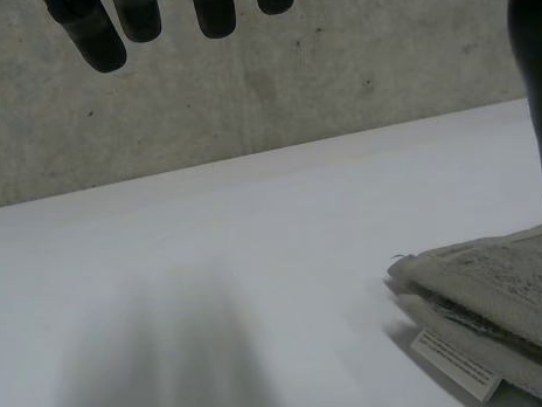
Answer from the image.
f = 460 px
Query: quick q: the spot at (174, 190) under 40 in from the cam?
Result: yes
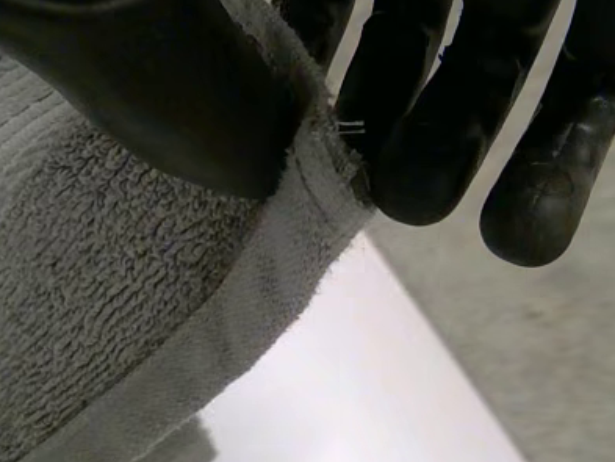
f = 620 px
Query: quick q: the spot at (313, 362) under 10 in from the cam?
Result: no
